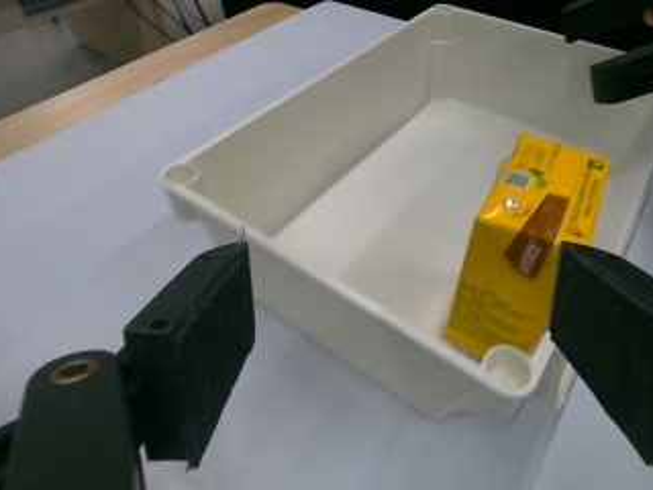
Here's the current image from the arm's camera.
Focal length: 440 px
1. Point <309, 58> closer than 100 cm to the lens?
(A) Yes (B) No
(A)
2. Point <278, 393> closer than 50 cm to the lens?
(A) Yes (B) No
(A)
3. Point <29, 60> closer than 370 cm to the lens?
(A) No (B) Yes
(B)
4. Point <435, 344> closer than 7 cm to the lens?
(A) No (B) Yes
(A)
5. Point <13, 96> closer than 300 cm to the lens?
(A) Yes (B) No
(A)
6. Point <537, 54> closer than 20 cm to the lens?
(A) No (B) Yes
(A)
